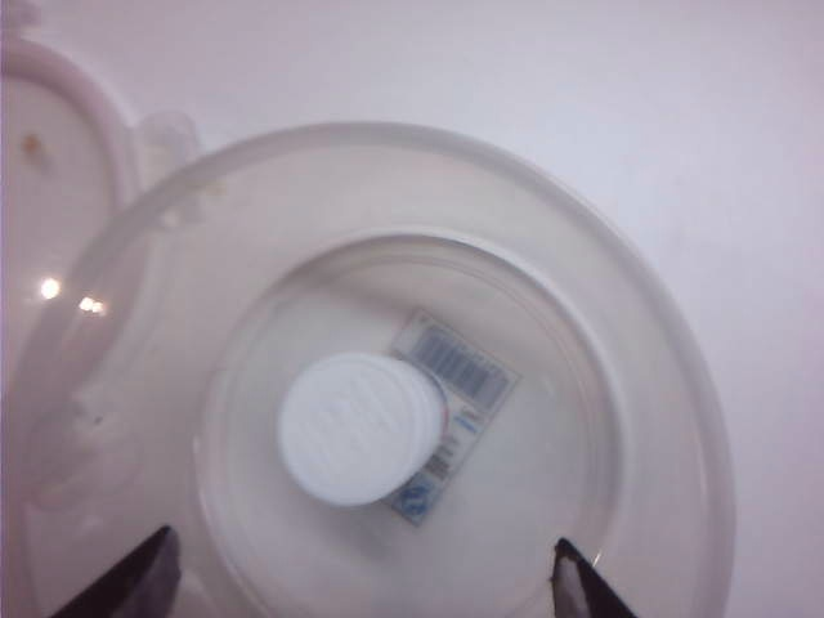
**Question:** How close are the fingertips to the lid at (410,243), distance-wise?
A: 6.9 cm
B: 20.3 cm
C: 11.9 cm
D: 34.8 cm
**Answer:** C

